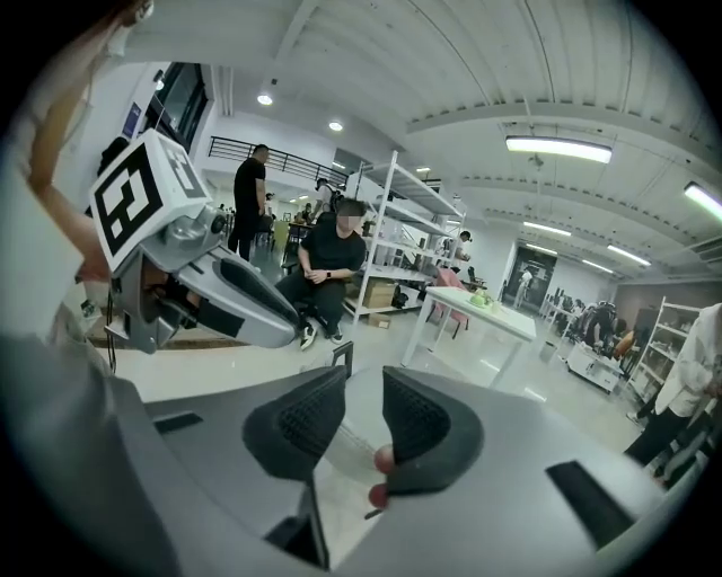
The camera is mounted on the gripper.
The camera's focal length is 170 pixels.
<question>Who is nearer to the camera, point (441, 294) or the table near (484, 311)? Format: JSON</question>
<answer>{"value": "table near (484, 311)"}</answer>
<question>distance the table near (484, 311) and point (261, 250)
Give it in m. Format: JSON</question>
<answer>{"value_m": 4.31}</answer>
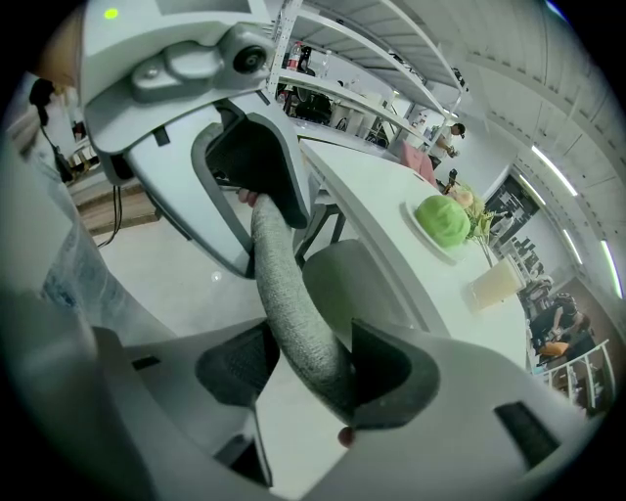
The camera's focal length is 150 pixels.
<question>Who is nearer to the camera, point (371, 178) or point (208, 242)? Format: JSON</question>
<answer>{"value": "point (208, 242)"}</answer>
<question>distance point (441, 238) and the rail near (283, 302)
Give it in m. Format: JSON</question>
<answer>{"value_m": 0.24}</answer>
